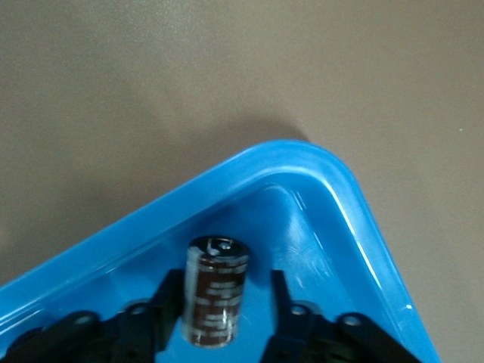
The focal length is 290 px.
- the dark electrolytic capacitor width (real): 2.7 cm
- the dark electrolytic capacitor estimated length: 5.1 cm
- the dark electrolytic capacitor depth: 12.8 cm
